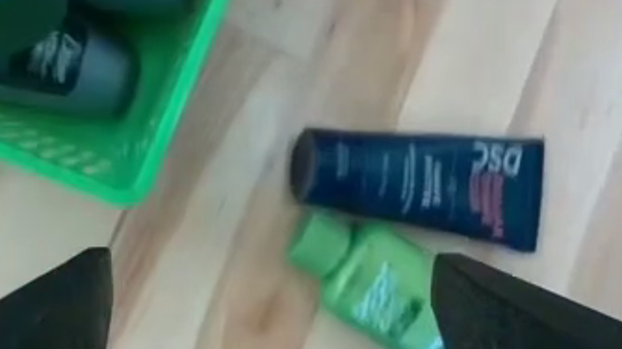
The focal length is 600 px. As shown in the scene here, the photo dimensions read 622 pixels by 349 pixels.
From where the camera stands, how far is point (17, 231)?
215 millimetres

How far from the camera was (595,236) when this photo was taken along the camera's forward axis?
264mm

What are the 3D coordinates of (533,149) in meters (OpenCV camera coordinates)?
(0.086, -0.010, 0.253)

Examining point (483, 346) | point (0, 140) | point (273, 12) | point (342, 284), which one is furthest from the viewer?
point (273, 12)

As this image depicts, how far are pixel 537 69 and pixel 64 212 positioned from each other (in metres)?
0.198

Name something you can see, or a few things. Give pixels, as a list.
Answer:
- green basket [177, 52]

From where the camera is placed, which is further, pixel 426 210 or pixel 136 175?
pixel 426 210

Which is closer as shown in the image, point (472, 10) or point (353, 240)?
point (353, 240)

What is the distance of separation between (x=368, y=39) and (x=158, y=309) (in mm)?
134

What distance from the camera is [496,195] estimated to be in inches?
9.59

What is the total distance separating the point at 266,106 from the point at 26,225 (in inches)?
4.05

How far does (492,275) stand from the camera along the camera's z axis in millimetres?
99

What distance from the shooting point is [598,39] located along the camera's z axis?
0.267 meters

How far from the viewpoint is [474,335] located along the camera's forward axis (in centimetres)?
9.7

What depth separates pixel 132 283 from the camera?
0.734 ft

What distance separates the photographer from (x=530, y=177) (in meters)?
0.251

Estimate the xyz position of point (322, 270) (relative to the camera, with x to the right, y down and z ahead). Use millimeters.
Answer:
(3, 34, 219)

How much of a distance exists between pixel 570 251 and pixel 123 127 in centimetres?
18.6
